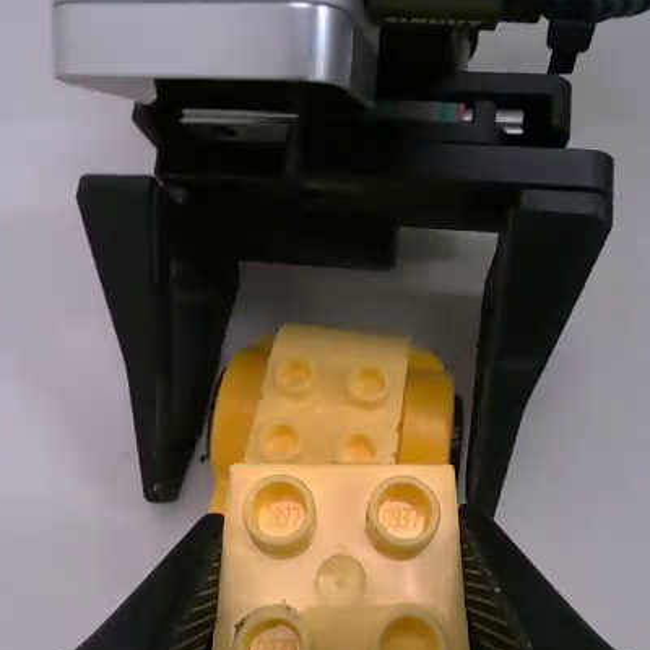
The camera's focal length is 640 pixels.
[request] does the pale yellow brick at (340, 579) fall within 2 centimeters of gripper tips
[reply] Yes.
